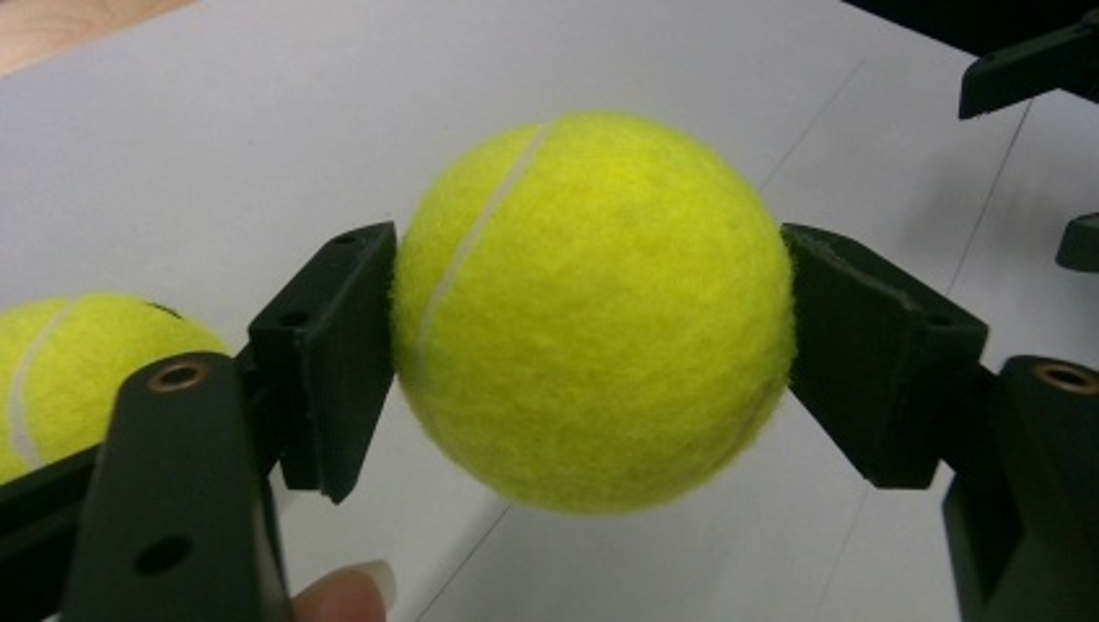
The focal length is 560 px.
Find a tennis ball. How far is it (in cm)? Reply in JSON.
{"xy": [592, 304], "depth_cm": 7.9}
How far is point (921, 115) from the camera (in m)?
0.32
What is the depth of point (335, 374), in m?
0.08
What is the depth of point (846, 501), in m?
0.19
